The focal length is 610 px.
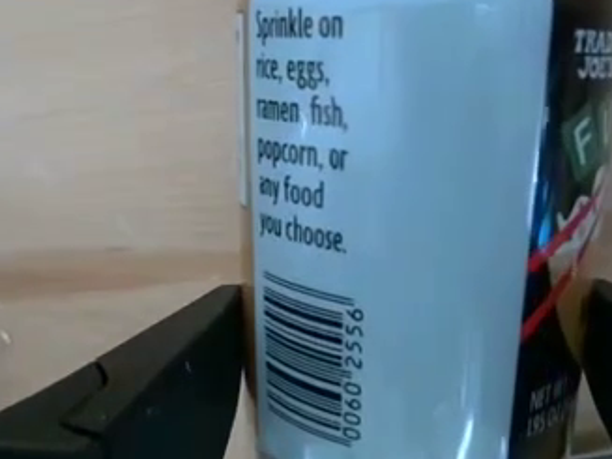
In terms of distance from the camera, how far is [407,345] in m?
0.08

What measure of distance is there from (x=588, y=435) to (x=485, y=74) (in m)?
0.10

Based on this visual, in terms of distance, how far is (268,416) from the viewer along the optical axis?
0.09 meters

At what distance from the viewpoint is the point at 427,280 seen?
0.07 m

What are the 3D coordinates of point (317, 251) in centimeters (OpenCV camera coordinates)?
(0.2, 0.3, 7.9)

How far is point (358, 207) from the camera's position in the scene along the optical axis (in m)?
0.07

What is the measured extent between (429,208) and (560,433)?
0.04 meters

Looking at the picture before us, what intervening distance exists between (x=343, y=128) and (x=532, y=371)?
41 millimetres

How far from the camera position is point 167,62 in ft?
0.43

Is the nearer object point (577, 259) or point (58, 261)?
point (577, 259)

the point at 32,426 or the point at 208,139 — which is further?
the point at 208,139

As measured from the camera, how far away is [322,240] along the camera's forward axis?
0.08 metres

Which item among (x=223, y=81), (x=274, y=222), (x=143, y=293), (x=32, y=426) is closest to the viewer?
(x=32, y=426)

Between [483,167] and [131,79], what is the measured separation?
0.09 meters

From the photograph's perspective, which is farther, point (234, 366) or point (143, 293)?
point (143, 293)

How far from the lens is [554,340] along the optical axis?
8.1 cm

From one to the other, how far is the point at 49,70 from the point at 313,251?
9.2cm

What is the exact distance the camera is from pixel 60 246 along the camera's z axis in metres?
0.15

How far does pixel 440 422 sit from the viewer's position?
79 mm

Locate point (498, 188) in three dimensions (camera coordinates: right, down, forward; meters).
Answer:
(0.024, -0.005, 0.072)

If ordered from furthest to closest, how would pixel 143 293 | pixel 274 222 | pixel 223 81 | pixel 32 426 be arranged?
pixel 143 293 → pixel 223 81 → pixel 274 222 → pixel 32 426

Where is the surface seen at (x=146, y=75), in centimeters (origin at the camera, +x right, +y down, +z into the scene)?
(-3.4, -3.3, 13.2)
